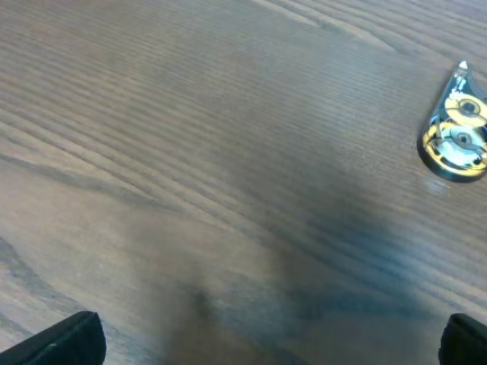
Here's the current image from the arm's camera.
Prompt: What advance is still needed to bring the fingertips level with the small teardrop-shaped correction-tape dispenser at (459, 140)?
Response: around 0.142 m

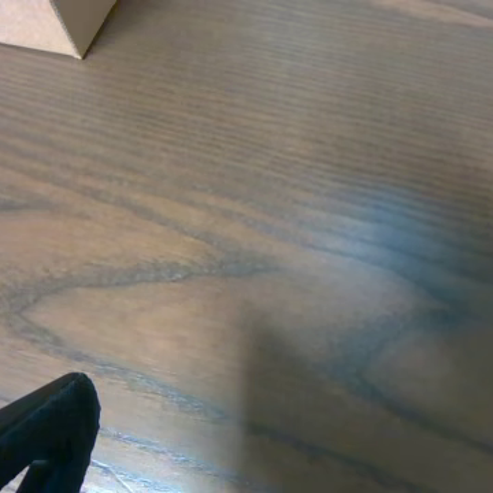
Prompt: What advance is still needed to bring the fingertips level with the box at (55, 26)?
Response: around 0.173 m

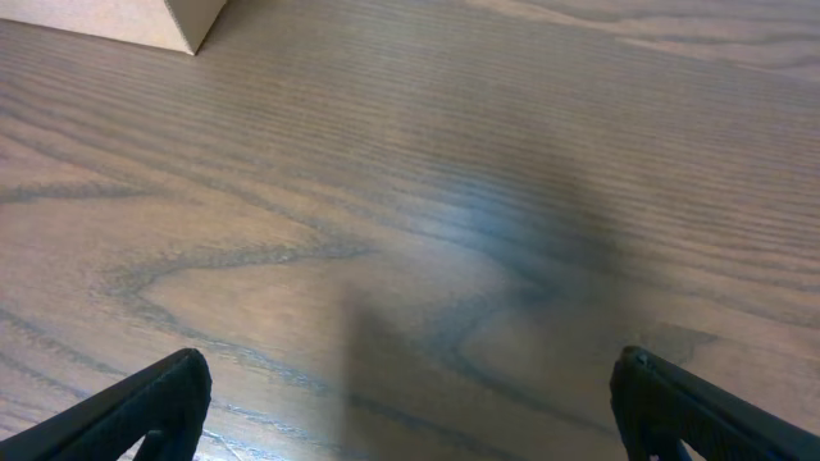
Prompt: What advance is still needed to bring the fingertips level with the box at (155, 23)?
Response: around 0.174 m

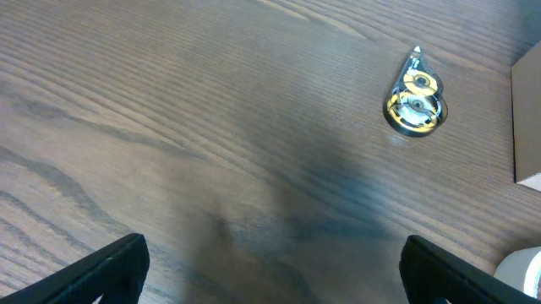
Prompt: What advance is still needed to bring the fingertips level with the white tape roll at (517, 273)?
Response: around 0.038 m

